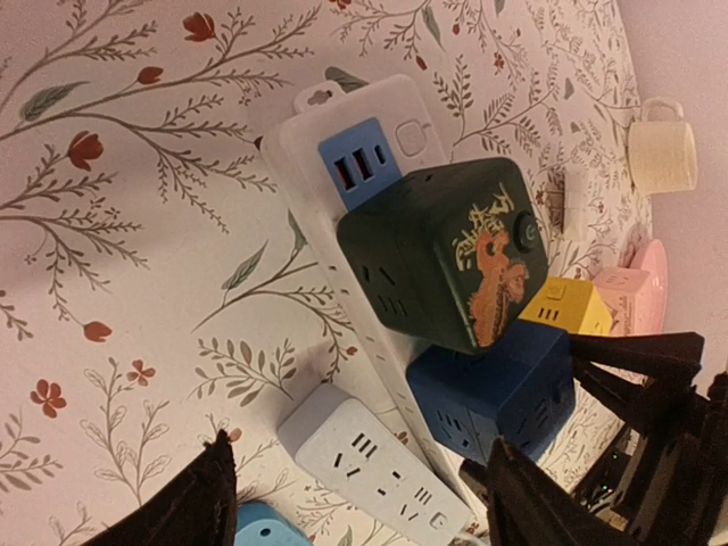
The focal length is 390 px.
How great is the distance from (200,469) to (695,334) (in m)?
0.199

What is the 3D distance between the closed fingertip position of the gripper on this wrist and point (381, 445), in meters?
0.101

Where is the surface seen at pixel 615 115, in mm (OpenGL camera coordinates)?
(318, 190, -387)

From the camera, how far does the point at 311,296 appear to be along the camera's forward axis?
0.188m

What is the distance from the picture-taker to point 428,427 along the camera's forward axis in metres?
0.190

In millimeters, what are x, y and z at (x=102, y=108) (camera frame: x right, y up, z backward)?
(-106, 65, -126)

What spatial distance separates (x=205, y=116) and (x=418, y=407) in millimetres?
174

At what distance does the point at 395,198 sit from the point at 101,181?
0.118 m

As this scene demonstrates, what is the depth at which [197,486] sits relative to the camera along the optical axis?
0.069 metres

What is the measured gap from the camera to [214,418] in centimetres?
16.5

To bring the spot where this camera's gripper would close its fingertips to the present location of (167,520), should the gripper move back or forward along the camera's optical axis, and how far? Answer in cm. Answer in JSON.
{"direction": "back", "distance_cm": 3.8}

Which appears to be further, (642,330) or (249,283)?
(642,330)

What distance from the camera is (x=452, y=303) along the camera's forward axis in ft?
0.384

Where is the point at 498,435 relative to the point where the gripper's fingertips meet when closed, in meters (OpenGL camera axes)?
(0.055, -0.016, -0.047)

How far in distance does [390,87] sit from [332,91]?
3.1 centimetres

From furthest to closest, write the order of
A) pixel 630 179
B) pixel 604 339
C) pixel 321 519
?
pixel 630 179 → pixel 321 519 → pixel 604 339

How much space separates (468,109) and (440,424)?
194 mm

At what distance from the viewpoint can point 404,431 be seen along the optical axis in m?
0.230

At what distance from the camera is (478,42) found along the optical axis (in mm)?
238

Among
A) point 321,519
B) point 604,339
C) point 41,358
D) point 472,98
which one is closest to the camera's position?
point 41,358

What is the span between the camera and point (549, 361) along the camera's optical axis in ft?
0.504

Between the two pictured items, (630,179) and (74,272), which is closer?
(74,272)

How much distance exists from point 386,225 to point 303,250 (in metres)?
0.069

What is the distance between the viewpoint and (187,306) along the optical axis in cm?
15.5

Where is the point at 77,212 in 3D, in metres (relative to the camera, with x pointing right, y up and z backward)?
(-0.113, 0.022, -0.126)

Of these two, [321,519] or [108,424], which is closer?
[108,424]

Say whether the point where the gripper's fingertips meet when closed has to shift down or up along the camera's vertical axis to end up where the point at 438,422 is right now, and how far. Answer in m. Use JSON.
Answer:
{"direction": "down", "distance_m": 0.023}
